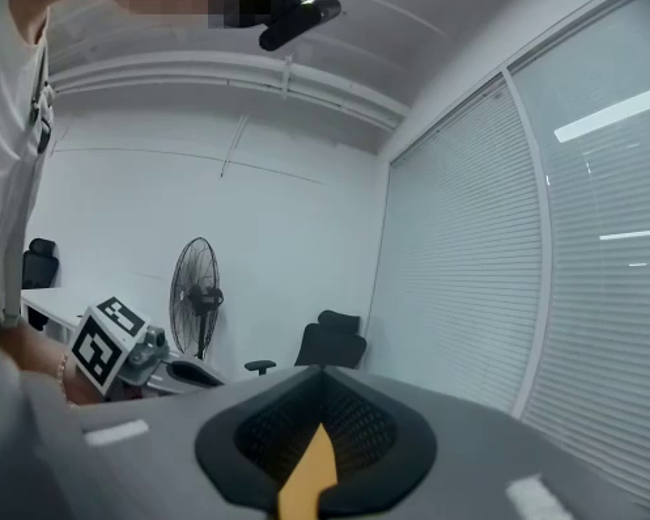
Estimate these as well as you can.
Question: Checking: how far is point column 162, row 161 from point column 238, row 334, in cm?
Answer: It's about 170.3 centimetres.

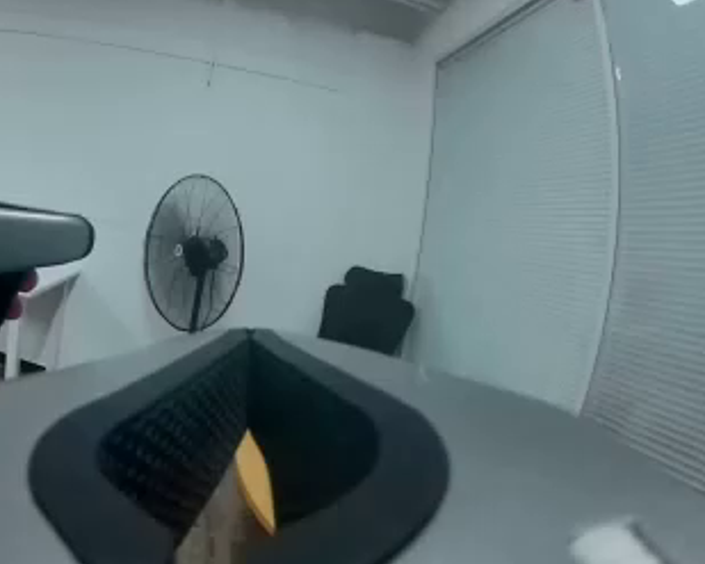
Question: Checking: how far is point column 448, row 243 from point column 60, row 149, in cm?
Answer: It's about 229.9 centimetres.

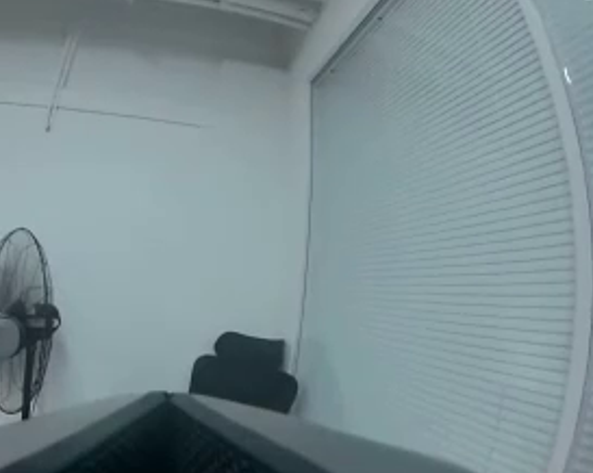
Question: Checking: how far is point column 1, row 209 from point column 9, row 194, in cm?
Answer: It's about 9.6 centimetres.

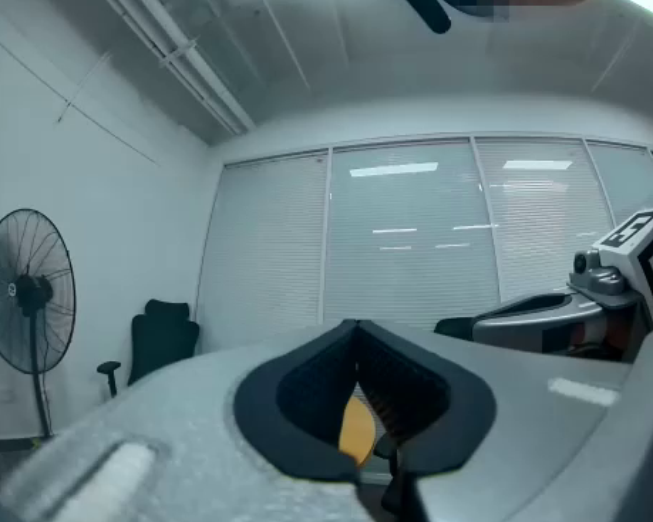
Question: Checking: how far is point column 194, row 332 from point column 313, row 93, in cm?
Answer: It's about 238.3 centimetres.

